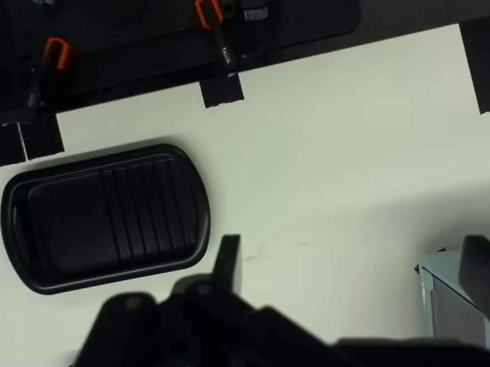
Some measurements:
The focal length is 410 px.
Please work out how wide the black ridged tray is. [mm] 156 mm
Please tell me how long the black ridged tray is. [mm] 258 mm
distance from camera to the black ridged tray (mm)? 519 mm
